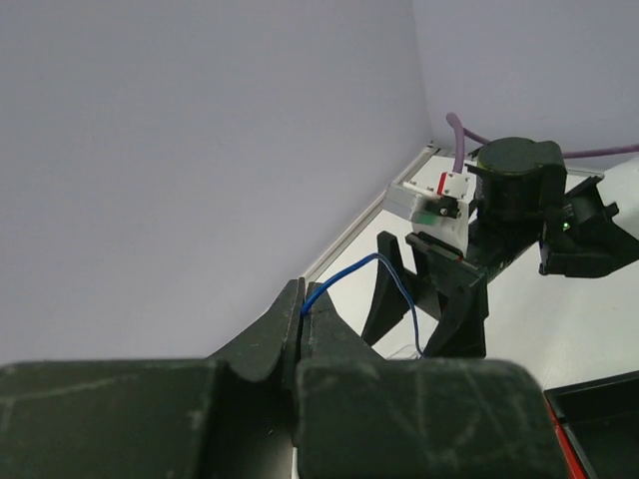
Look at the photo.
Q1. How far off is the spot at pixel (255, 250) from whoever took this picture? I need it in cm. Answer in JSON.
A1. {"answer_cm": 70.8}

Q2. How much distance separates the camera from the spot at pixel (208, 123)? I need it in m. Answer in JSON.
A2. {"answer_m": 0.574}

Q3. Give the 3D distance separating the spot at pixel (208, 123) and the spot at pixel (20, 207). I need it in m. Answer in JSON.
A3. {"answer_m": 0.260}

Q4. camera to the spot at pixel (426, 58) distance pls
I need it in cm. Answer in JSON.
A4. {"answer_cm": 88.0}

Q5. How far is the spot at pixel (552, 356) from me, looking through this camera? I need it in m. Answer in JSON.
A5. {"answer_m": 0.527}

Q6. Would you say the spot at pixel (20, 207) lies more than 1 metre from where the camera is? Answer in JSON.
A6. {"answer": false}

